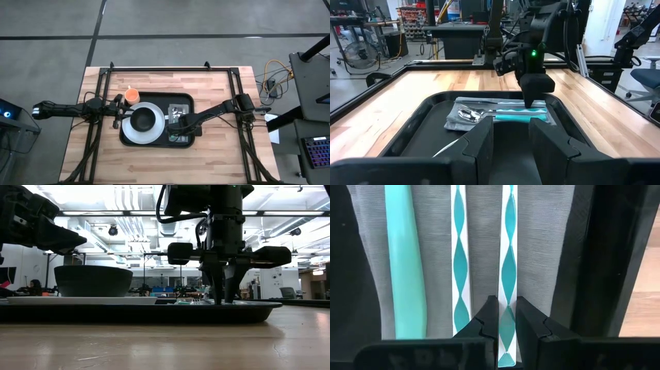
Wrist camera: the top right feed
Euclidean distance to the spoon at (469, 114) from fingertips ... 283 mm
